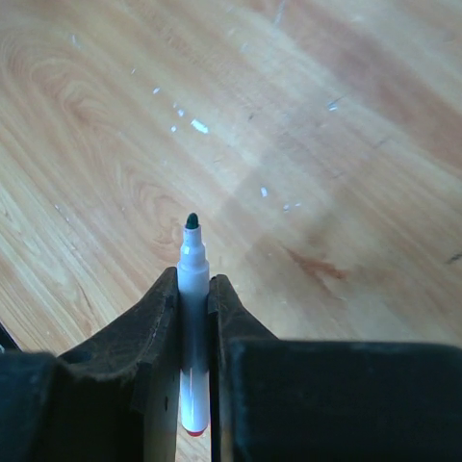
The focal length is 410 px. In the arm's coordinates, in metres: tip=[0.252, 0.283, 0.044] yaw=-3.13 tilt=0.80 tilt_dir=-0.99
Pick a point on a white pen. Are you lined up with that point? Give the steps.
White pen: at (192, 265)
Spot straight below the gripper: (236, 256)
Gap right in the picture: about 0.015 m, after correcting for the viewing angle (in raw pixels, the point is left of the landing spot)
Gap up in the picture: about 0.016 m, after correcting for the viewing angle (in raw pixels, the point is below the landing spot)
Picture right, in the arm's axes = (cos(yaw), sin(yaw)) = (cos(-3.13), sin(-3.13)) = (-1.000, -0.012)
Picture up, in the arm's axes = (-sin(yaw), cos(yaw)) = (0.012, -1.000)
Move = gap right * picture right + gap up * picture up = 0.015 * (-1.000, -0.012) + 0.016 * (0.012, -1.000) = (-0.015, -0.016) m
New position = tip + move = (0.252, 0.283) + (-0.015, -0.016) = (0.237, 0.267) m
Length of the move = sqrt((-0.015)^2 + (-0.016)^2) = 0.022 m
Lined up (within 0.02 m)? 0.022 >= 0.02, so no
